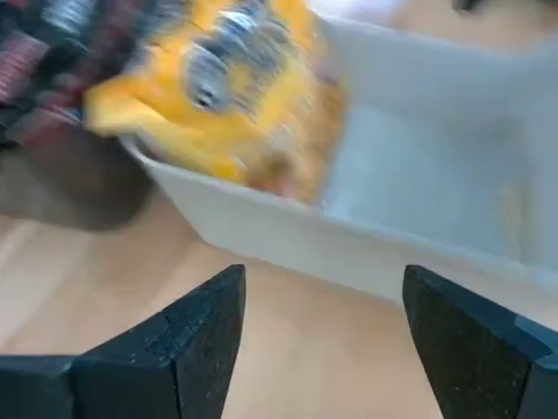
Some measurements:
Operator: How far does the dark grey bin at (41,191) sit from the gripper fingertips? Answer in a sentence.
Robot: The Euclidean distance from the gripper fingertips to the dark grey bin at (41,191) is 0.144 m.
